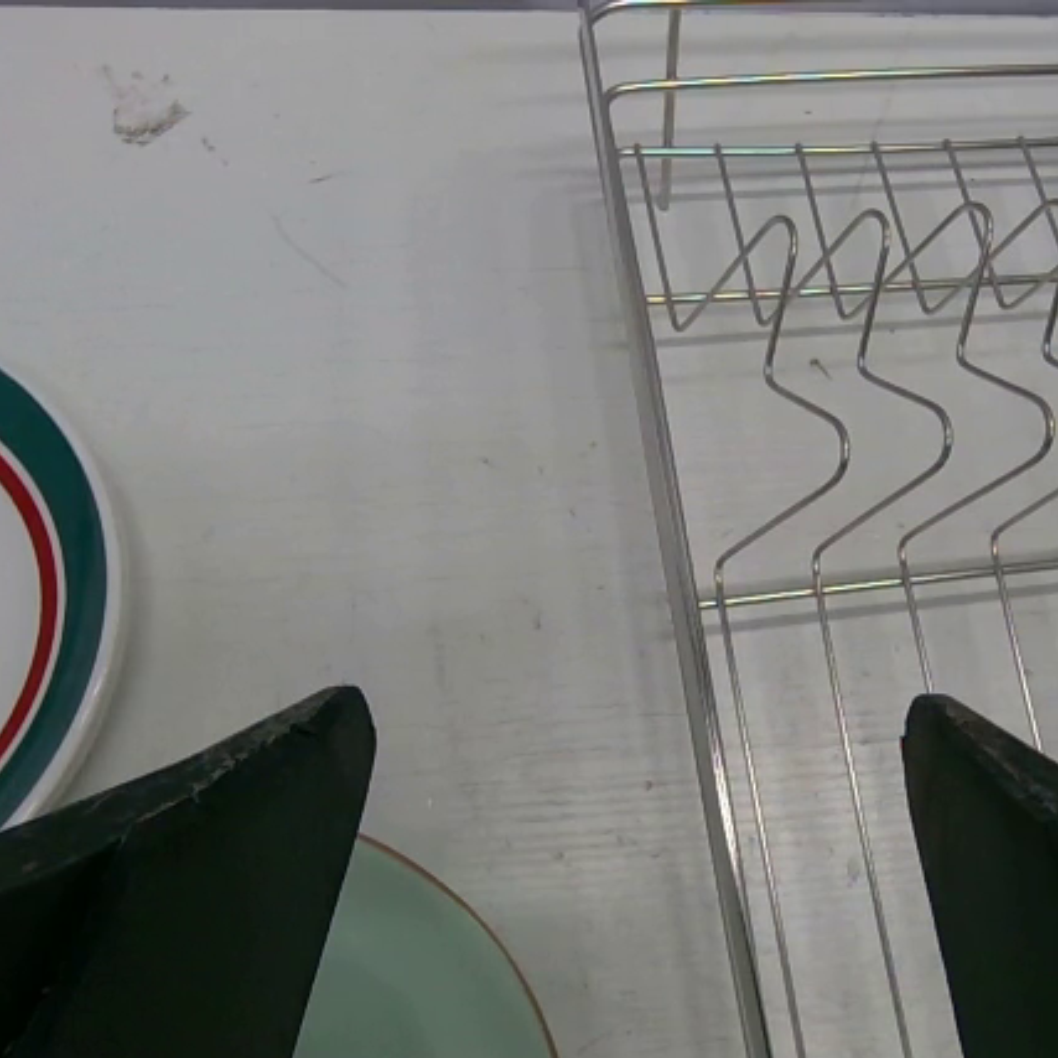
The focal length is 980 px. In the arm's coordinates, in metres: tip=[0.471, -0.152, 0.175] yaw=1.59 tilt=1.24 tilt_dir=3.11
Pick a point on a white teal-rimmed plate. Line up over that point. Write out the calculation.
White teal-rimmed plate: at (6, 543)
Where the gripper would land: (582, 836)
Offset right in the picture ≈ -0.177 m
Offset up in the picture ≈ 0.081 m
Picture right, in the arm's axes = (cos(yaw), sin(yaw)) = (cos(1.59), sin(1.59)) = (-0.019, 1.000)
Picture up, in the arm's axes = (-sin(yaw), cos(yaw)) = (-1.000, -0.019)
Move = offset right * picture right + offset up * picture up = -0.177 * (-0.019, 1.000) + 0.081 * (-1.000, -0.019) = (-0.078, -0.179) m
Target = tip + move = (0.471, -0.152) + (-0.078, -0.179) = (0.393, -0.331) m
Length of the move = sqrt((-0.078)^2 + (-0.179)^2) = 0.195 m
Lined up to begin with (within 0.02 m)? 0.195 >= 0.02, so no
